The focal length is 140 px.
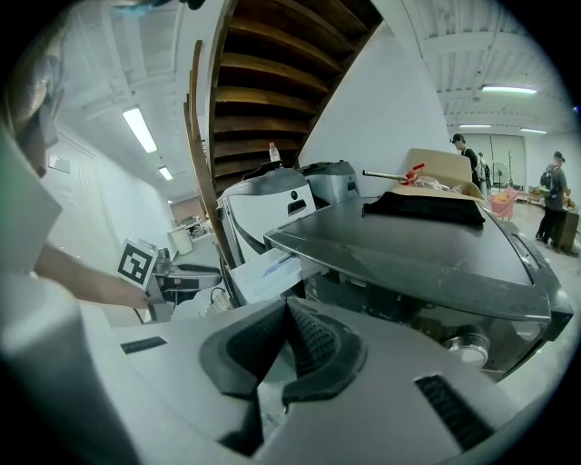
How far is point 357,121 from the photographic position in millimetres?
1112

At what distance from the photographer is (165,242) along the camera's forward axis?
2.914 metres

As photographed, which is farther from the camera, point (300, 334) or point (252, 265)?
point (252, 265)

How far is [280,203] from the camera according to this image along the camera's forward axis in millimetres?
715

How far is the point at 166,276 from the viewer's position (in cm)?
18.1

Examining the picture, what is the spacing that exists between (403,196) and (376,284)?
18.89 inches

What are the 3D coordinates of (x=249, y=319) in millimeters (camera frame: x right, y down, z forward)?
(-25, 54, 74)

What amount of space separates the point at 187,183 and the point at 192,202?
74.9cm

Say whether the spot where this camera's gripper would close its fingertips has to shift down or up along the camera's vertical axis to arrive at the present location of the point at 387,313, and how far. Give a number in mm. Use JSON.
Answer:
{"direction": "down", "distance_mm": 54}

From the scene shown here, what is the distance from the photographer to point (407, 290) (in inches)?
4.62

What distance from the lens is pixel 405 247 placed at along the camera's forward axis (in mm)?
187

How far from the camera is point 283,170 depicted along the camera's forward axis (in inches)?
29.12

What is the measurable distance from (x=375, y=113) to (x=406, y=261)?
156.9cm

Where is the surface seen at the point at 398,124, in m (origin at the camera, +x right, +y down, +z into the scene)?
(0.994, -0.975, 0.878)

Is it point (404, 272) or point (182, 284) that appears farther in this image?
point (182, 284)

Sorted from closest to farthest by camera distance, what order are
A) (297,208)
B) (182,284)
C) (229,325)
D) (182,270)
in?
(229,325)
(182,284)
(182,270)
(297,208)

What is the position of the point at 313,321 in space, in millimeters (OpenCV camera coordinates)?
(15, 57, 76)

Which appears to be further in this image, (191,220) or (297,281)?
(191,220)

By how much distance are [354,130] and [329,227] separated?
1.453m

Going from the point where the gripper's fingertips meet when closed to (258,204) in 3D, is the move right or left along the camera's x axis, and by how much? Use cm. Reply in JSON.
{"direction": "left", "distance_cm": 15.5}

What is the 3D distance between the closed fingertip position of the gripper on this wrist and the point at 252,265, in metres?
0.255

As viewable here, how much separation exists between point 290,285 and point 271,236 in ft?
0.521

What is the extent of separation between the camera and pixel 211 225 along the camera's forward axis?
1.485 metres

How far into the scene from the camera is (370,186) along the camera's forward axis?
1.340 metres

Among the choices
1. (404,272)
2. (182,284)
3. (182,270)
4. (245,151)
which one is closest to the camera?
(404,272)

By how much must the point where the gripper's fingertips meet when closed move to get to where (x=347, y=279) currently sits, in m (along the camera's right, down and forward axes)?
(0.087, 0.016, 0.073)

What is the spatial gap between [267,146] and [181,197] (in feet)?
15.890
